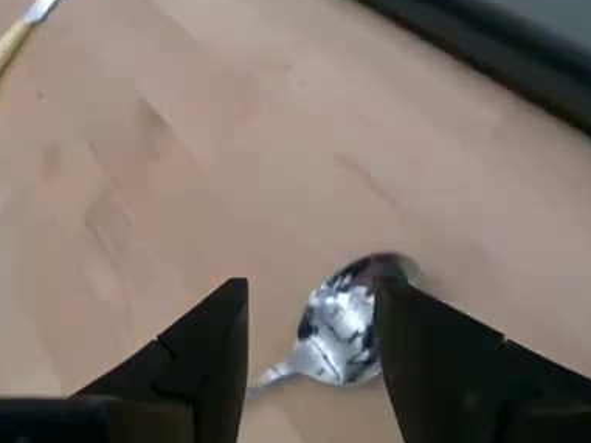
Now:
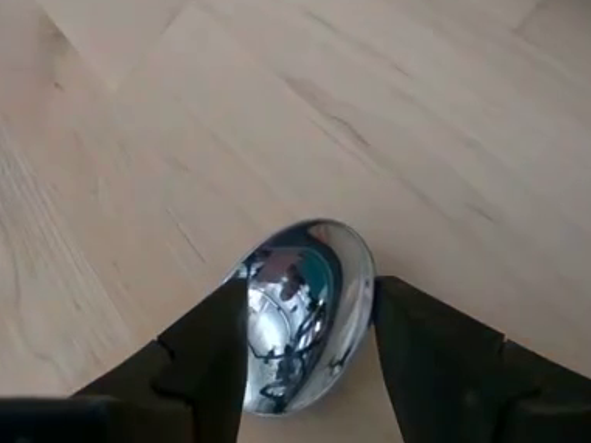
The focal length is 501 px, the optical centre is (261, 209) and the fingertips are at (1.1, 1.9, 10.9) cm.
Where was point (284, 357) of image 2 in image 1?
[363, 339]
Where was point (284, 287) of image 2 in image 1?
[367, 289]
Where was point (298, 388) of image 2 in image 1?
[368, 362]
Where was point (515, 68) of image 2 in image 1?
[496, 158]
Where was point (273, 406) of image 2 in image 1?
[351, 376]
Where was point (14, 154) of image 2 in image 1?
[121, 205]
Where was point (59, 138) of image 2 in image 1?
[160, 194]
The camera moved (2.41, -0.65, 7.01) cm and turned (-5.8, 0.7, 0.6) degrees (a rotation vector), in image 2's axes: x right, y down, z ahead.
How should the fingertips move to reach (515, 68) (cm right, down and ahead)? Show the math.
In image 1: (496, 158)
Lens distortion: small
Without the rotation = (496, 158) rotated by (5.8, -0.7, -0.6) degrees = (491, 104)
Shift in y = 104 - 68 = 36 px
Pixels from centre = 104 - 209 = -105 px
Depth = (focal length × move down - pixels from centre × move ahead) / shift = (501 × (-0.65) - (-105) × 7.01) / 36 = (-325.65 - (-736.05)) / 36 = 410.4 / 36 = 11.4 cm
Right of the camera = (x - centre x) × depth / focal length = (515 - 261) × 11.4 / 501 = 5.8 cm
Down from the camera = (y - centre y) × depth / focal length = (68 - 209) × 11.4 / 501 = -3.2 cm
From the fingertips = (right, down, depth) - fingertips = (5.8, -3.2, 11.4) - (1.1, 1.9, 10.9) = (4.7, -5.1, 0.5) cm
Is that point where the fingertips would close? no
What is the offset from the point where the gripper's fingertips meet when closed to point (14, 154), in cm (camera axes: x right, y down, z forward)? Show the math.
In image 1: (121, 205)
Lens distortion: small
Without the rotation = (121, 205) rotated by (5.8, -0.7, -0.6) degrees = (113, 155)
Shift in x = 113 - 14 = 99 px
Pixels from centre = 113 - 261 = -148 px
Depth = (focal length × move right - pixels from centre × move ahead) / shift = (501 × 2.41 - (-148) × 7.01) / 99 = (1207.41 - (-1037.48)) / 99 = 2244.89 / 99 = 22.7 cm
Right of the camera = (x - centre x) × depth / focal length = (14 - 261) × 22.7 / 501 = -11.2 cm
Down from the camera = (y - centre y) × depth / focal length = (154 - 209) × 22.7 / 501 = -2.5 cm
From the fingertips = (right, down, depth) - fingertips = (-11.2, -2.5, 22.7) - (1.1, 1.9, 10.9) = (-12.3, -4.4, 11.8) cm
Is that point where the fingertips would close? no
